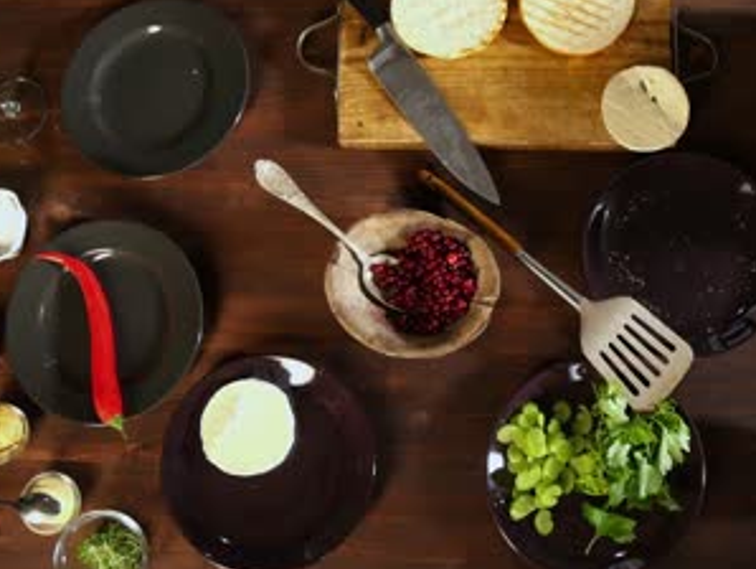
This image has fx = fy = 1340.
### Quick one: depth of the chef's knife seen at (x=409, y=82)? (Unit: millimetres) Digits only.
1384

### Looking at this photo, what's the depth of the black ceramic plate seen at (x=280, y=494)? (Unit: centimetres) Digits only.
136.1

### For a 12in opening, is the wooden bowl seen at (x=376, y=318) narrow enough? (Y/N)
Y

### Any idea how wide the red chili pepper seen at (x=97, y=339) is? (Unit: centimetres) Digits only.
2.5

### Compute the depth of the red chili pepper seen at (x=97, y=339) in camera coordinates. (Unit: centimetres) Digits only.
137.9

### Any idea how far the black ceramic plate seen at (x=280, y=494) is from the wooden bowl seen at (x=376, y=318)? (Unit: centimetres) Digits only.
20.5

